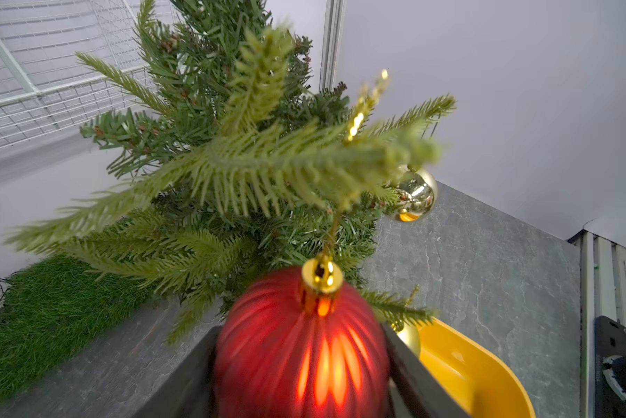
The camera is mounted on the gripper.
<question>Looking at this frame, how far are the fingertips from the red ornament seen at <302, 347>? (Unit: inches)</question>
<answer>1.4</answer>
